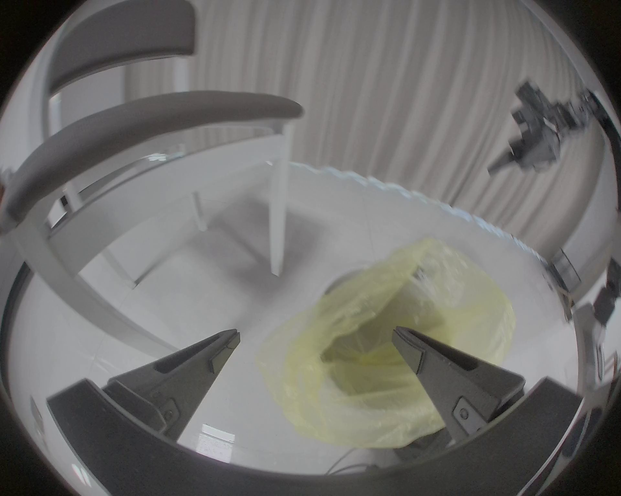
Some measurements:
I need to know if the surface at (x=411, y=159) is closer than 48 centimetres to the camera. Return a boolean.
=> false
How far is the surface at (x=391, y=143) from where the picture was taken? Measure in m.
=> The surface at (x=391, y=143) sits about 0.996 metres away.
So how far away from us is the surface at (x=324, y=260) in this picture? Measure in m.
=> 0.587 metres, roughly.
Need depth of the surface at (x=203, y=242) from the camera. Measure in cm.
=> The camera is 55.7 centimetres from the surface at (x=203, y=242).
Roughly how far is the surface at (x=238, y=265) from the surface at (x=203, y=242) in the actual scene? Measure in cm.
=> 18.2 centimetres or so.
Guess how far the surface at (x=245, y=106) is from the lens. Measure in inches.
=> Looks like 5.3 inches.
